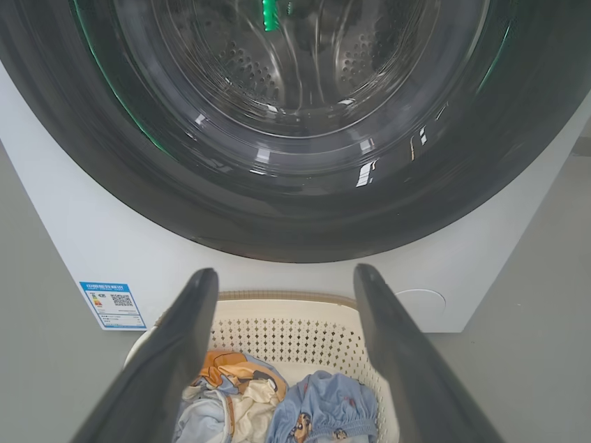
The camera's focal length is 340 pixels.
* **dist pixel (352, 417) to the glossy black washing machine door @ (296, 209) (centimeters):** 24
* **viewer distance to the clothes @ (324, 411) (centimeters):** 40
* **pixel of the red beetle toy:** not in the image
